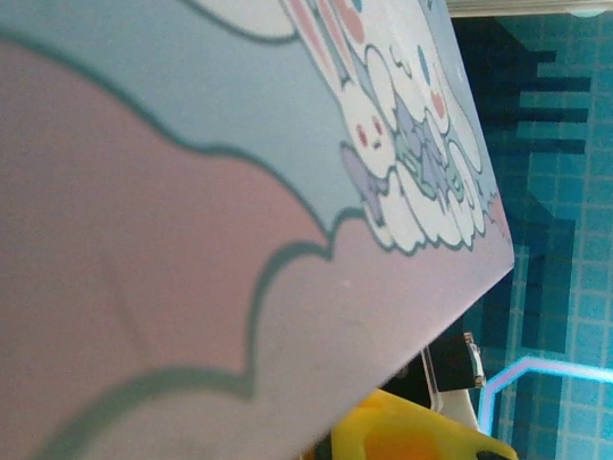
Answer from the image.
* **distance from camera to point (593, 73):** 597 millimetres
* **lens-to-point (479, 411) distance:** 585 millimetres
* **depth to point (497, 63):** 632 millimetres
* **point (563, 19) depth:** 614 millimetres
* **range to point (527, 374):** 575 millimetres
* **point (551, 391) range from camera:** 566 millimetres
